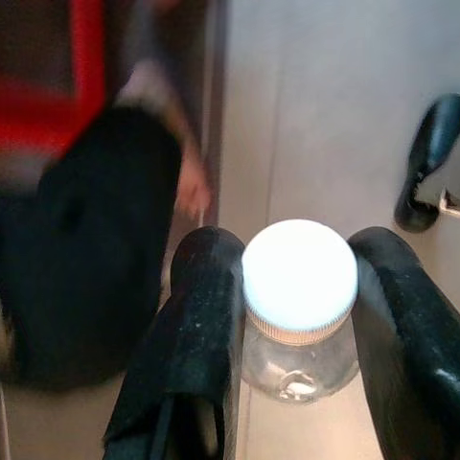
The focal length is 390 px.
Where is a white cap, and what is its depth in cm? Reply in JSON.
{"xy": [298, 264], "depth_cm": 8.5}
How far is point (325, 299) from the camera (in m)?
0.082
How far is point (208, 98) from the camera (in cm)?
62.3
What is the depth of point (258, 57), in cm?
59.5
